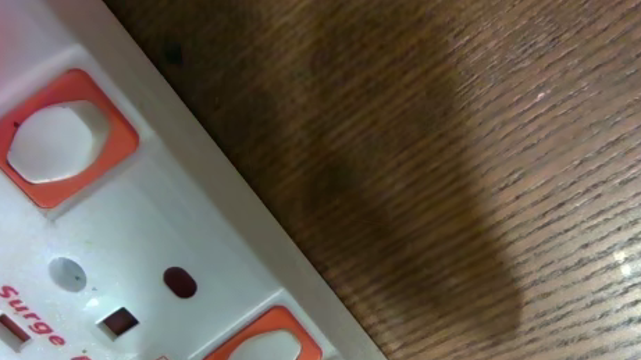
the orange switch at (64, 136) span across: 2 centimeters.
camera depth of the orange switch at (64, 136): 7 centimeters.
